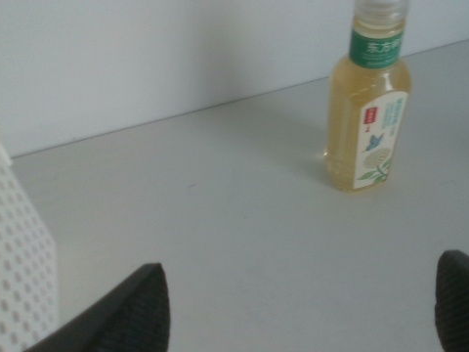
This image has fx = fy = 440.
how far is the tea bottle @ (x=367, y=103) off the gripper centerline, left or right?
56 mm right, more or less.

Tell me the gap between the fingertips and the dustbin @ (x=8, y=255).
I'd put it at 261 mm.

Would the gripper still be short of the tea bottle @ (x=367, y=103) after advancing 500 mm in the direction it points?
Nope.

